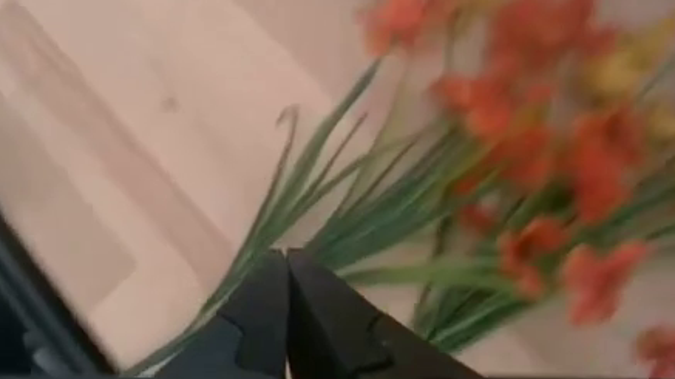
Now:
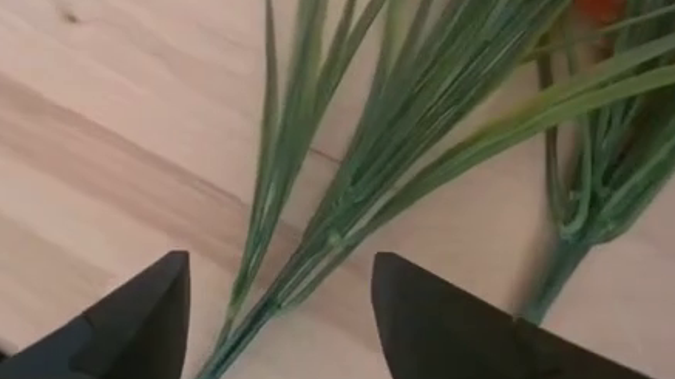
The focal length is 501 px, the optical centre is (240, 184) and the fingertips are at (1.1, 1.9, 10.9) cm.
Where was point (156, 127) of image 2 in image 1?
[197, 185]
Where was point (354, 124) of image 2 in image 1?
[314, 233]
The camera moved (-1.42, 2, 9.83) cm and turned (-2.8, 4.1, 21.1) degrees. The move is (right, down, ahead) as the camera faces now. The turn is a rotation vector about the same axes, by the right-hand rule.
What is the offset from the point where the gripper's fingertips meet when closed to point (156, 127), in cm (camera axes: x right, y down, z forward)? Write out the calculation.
Match in image 1: (197, 185)
Lens distortion: small
Without the rotation = (197, 185) rotated by (2.8, -4.1, -21.1) degrees = (160, 183)
Shift in y = 183 - 127 = 56 px
Pixels from centre = 183 - 184 = -1 px
Depth = (focal length * move down - pixels from centre * move ahead) / shift = (501 * 2 - (-1) * 9.83) / 56 = (1002 - (-9.83)) / 56 = 1011.83 / 56 = 18.1 cm
Right of the camera = (x - centre x) * depth / focal length = (156 - 240) * 18.1 / 501 = -3.0 cm
Down from the camera = (y - centre y) * depth / focal length = (127 - 184) * 18.1 / 501 = -2.1 cm
From the fingertips = (right, down, depth) - fingertips = (-3.0, -2.1, 18.1) - (1.1, 1.9, 10.9) = (-4.1, -4.0, 7.2) cm
If I closed now, would that point be between the fingertips? no
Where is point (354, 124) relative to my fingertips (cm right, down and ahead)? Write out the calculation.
Match in image 1: (314, 233)
Lens distortion: small
Without the rotation = (314, 233) rotated by (2.8, -4.1, -21.1) degrees = (286, 186)
Shift in x = 286 - 354 = -68 px
Pixels from centre = 286 - 240 = 46 px
Depth = (focal length * move right - pixels from centre * move ahead) / shift = (501 * (-1.42) - 46 * 9.83) / (-68) = (-711.42 - 452.18) / (-68) = -1163.6 / (-68) = 17.1 cm
Right of the camera = (x - centre x) * depth / focal length = (354 - 240) * 17.1 / 501 = 3.9 cm
Down from the camera = (y - centre y) * depth / focal length = (124 - 184) * 17.1 / 501 = -2.0 cm
From the fingertips = (right, down, depth) - fingertips = (3.9, -2.0, 17.1) - (1.1, 1.9, 10.9) = (2.8, -3.9, 6.2) cm
If I closed now, would that point be between the fingertips? no
